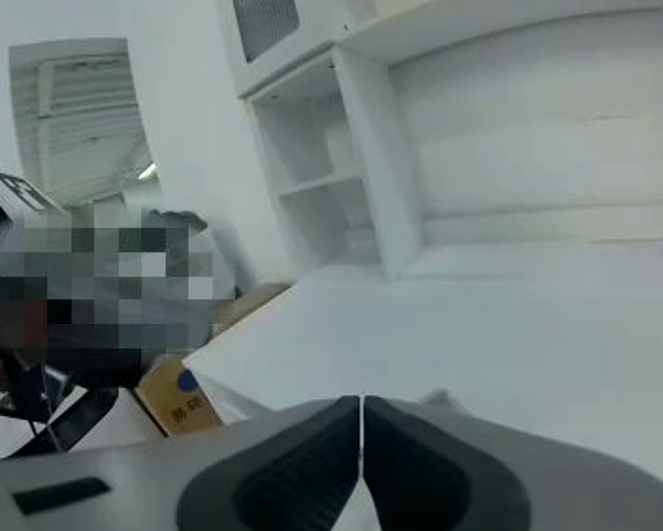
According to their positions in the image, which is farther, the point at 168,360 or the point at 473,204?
the point at 168,360

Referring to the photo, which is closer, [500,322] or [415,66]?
[500,322]

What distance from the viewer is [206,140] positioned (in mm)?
1215

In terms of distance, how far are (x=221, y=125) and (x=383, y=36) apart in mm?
885

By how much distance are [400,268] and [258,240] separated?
787 millimetres

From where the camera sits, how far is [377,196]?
56.3 cm

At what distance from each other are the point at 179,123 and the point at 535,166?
1556mm

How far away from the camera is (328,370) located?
1.320 ft

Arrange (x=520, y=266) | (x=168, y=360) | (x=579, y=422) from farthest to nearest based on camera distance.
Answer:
1. (x=168, y=360)
2. (x=520, y=266)
3. (x=579, y=422)

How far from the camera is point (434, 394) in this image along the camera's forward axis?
0.961ft

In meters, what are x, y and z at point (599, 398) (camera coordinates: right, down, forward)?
(0.270, 0.141, 0.204)

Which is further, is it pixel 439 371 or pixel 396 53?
pixel 396 53

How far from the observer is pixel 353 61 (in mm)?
501

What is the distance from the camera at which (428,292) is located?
0.529m

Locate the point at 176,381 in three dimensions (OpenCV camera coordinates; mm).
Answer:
(-453, 335, 755)

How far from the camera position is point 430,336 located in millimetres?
404

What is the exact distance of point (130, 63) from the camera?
4.740 ft

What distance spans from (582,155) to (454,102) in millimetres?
322

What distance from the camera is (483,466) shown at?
0.174 ft

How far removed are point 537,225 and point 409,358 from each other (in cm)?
48.0

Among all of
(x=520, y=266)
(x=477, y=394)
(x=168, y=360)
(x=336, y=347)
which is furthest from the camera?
(x=168, y=360)

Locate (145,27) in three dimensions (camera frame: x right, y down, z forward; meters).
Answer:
(-1.120, -1.365, 1.215)

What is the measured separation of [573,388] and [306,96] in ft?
2.749
